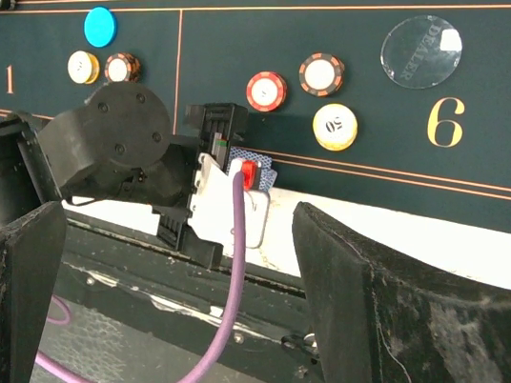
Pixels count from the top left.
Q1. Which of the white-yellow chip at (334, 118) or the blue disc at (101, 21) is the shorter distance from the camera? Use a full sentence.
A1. Of the white-yellow chip at (334, 118) and the blue disc at (101, 21), the one in front from the camera's view is the white-yellow chip.

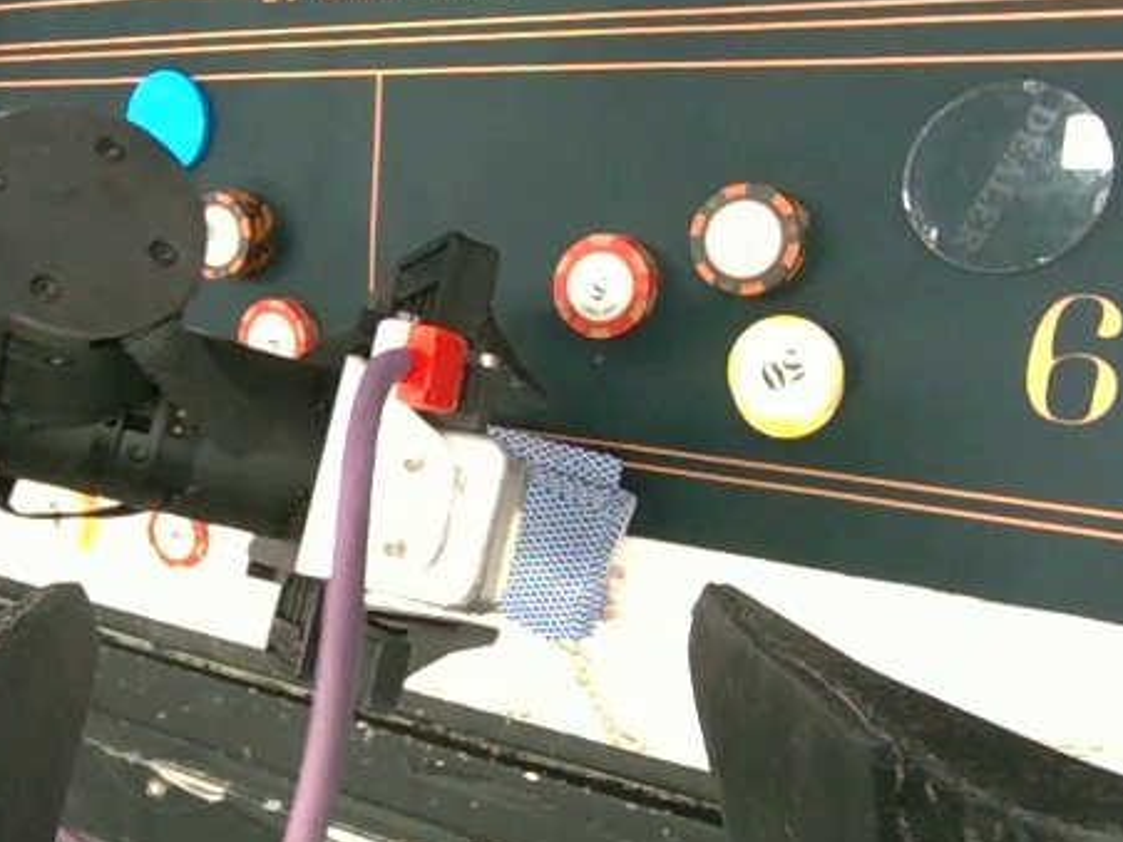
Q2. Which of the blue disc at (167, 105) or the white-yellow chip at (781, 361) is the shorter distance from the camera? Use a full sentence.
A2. Of the blue disc at (167, 105) and the white-yellow chip at (781, 361), the one in front from the camera's view is the white-yellow chip.

